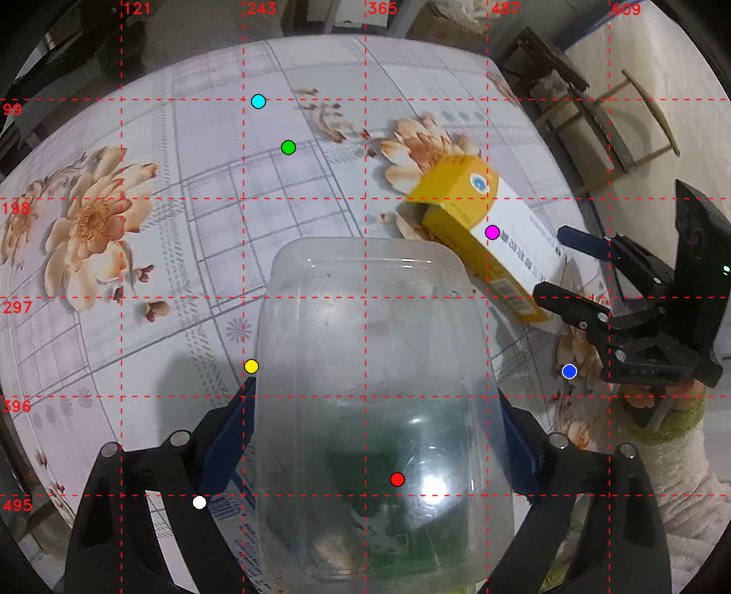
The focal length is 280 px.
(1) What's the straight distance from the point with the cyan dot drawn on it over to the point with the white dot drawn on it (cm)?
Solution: 23.9 centimeters
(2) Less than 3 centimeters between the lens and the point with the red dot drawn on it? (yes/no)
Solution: No
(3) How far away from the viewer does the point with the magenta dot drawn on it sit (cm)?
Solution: 16.1 centimeters
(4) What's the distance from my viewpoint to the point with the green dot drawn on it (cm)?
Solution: 16.3 centimeters
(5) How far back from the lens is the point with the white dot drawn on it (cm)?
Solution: 4.5 centimeters
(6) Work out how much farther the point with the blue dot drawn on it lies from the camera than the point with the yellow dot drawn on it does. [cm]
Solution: 6.7 centimeters
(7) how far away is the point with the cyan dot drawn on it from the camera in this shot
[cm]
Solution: 16.1 centimeters
